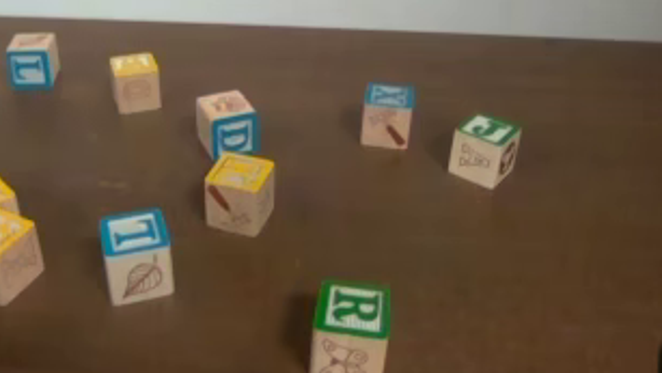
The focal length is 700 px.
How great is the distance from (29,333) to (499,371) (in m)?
0.21

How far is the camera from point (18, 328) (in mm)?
318

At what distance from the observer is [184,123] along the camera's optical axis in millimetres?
476

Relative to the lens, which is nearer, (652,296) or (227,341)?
(227,341)

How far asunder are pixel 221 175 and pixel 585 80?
1.103ft

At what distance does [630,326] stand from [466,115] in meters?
0.20

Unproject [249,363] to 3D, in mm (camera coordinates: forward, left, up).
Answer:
(314, 37, -76)

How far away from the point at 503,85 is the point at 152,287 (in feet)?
1.11

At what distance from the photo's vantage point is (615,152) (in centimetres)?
48.5

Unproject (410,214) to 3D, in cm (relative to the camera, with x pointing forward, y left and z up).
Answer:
(41.1, -4.4, -1.5)

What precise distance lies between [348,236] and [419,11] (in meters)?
0.31

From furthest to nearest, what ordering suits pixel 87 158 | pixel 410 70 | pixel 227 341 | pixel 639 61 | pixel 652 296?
pixel 639 61 > pixel 410 70 > pixel 87 158 > pixel 652 296 > pixel 227 341

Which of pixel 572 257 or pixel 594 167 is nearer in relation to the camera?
pixel 572 257

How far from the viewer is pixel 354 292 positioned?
310 millimetres

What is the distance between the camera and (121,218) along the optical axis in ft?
1.10

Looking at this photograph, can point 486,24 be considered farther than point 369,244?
Yes

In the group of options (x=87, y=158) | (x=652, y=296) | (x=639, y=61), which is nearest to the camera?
(x=652, y=296)

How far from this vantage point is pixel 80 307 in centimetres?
33.2

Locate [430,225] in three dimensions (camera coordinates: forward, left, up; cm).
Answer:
(40.5, -5.4, -2.1)

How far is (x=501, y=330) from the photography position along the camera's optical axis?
0.34 metres

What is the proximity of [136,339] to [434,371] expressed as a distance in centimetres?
13.2

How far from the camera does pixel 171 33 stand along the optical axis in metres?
0.60

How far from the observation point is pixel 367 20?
631mm
